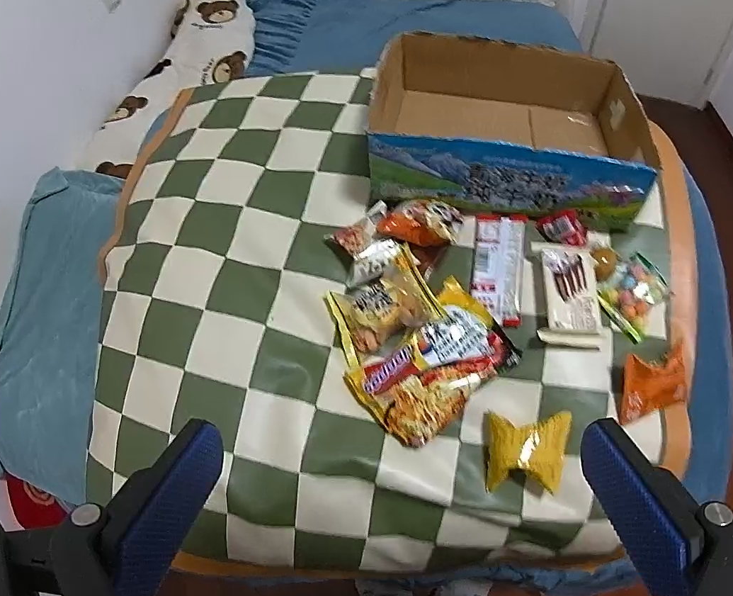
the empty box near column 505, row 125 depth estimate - 57 cm
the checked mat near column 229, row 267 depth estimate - 50 cm
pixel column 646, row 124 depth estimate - 41 cm
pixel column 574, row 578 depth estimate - 56 cm
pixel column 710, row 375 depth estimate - 40 cm
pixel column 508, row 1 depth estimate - 145 cm
